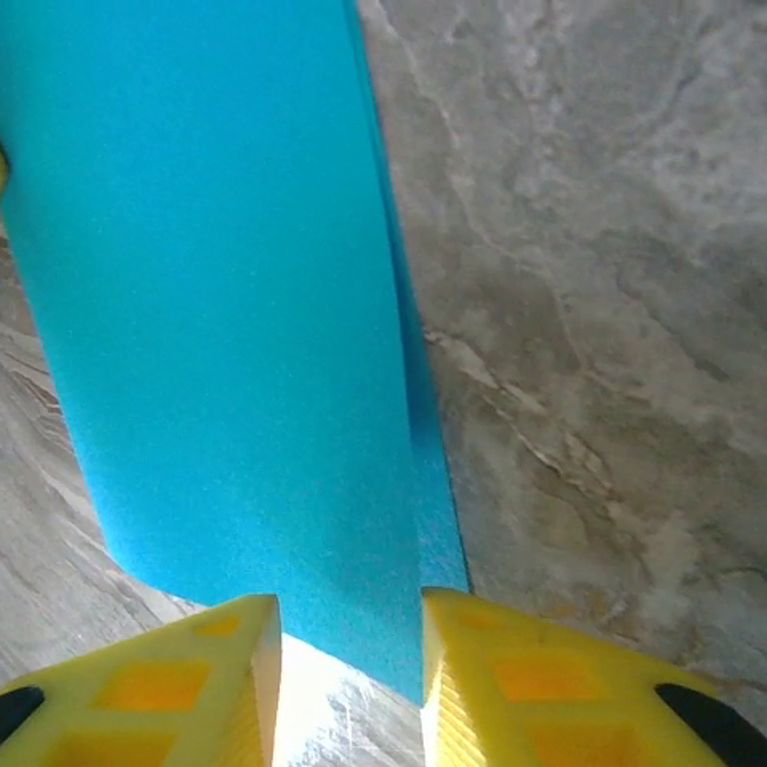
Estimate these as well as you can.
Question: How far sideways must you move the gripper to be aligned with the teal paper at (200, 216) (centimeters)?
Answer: left: 2.3 cm

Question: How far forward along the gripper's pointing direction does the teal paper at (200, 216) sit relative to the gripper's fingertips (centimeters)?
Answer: 2.8 cm

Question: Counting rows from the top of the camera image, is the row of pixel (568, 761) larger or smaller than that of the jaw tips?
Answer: larger

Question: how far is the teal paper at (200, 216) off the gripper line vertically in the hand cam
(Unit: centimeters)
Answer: up: 5.4 cm

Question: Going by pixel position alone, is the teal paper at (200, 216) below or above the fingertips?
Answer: above

